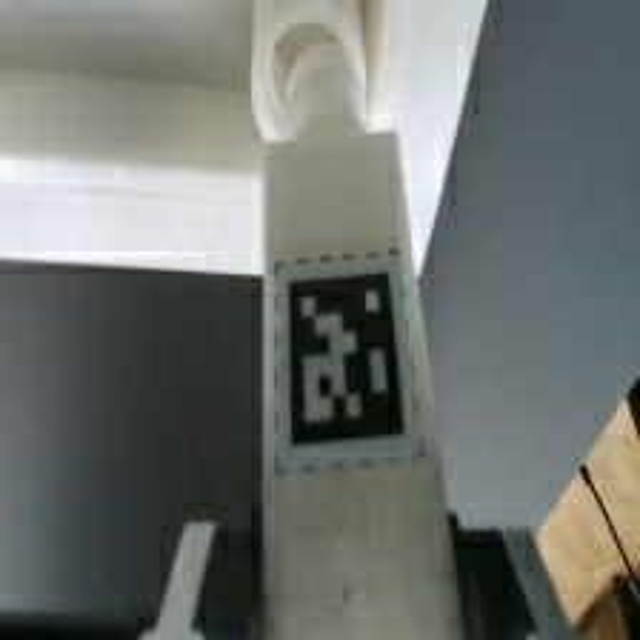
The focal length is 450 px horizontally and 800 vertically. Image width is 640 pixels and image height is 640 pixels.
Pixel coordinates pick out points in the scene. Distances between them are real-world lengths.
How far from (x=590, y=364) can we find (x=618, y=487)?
5.131 ft

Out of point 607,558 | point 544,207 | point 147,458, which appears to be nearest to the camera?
point 544,207

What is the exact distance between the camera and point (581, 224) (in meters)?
0.201

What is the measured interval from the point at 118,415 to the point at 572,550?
1927 millimetres

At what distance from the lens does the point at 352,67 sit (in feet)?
0.400

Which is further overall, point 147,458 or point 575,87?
point 147,458

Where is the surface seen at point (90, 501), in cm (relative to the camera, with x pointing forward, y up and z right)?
(29.9, -6.9, -15.5)

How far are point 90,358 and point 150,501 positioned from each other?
9.2 centimetres

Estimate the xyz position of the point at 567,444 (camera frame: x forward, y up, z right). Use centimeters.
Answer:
(29.1, -4.7, 15.6)

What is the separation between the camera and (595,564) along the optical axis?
1.844 m

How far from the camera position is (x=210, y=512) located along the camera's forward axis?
314 millimetres

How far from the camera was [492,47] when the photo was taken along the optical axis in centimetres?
15.9

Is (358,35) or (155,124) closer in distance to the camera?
(358,35)

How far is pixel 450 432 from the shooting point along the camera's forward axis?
10.98 inches

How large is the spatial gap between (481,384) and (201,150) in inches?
6.96

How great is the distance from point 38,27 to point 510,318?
0.211 meters

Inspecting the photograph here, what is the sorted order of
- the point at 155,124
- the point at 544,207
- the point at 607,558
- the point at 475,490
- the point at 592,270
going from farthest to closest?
the point at 607,558 > the point at 475,490 > the point at 592,270 > the point at 544,207 > the point at 155,124

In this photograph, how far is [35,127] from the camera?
142 millimetres

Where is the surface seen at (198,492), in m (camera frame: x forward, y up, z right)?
(0.300, -0.066, -0.084)

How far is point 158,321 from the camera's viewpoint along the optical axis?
0.219 meters

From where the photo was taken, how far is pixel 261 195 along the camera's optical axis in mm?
148

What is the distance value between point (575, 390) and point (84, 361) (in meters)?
0.270

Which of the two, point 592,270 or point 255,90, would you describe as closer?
point 255,90
